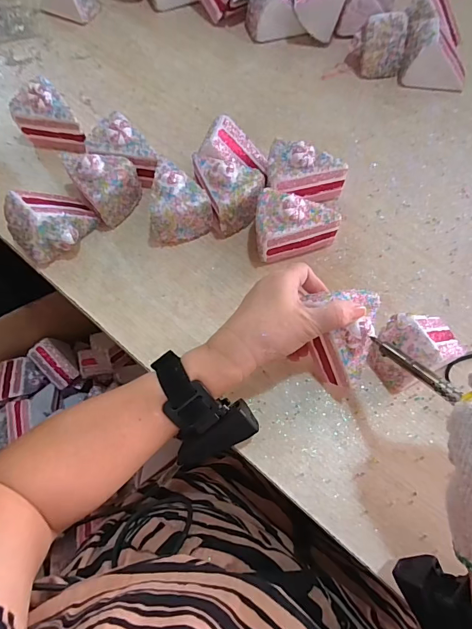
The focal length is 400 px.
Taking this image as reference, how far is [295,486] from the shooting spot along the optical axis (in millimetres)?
347

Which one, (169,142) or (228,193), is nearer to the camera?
(228,193)

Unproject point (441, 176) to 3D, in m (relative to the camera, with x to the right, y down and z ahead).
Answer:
(0.257, -0.170, 0.503)

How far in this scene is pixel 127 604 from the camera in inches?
7.95

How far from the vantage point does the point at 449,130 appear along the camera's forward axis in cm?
53.6

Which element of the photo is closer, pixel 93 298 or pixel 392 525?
pixel 392 525

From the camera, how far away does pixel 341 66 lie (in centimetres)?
59.9

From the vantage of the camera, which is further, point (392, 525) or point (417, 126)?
point (417, 126)

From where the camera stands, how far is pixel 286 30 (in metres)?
0.610

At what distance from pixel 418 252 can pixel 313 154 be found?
0.528 feet

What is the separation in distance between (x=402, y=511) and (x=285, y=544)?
0.143 metres

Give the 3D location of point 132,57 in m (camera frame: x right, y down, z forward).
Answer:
(-0.148, -0.367, 0.620)

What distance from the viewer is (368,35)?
55.4 cm

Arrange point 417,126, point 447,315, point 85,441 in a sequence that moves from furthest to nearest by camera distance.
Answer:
point 417,126 → point 447,315 → point 85,441

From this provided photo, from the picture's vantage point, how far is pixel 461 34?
613 millimetres

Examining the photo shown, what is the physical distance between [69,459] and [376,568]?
26.6 cm

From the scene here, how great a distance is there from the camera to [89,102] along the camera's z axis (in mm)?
584

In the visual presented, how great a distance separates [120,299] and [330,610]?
1.258 feet

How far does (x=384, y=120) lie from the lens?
21.52 inches

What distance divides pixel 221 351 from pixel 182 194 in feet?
0.668

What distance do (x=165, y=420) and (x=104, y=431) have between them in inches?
1.75

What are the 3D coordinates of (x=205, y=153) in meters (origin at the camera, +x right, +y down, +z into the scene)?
(-0.034, -0.179, 0.469)

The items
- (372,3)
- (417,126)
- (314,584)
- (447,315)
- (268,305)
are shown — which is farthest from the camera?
(372,3)
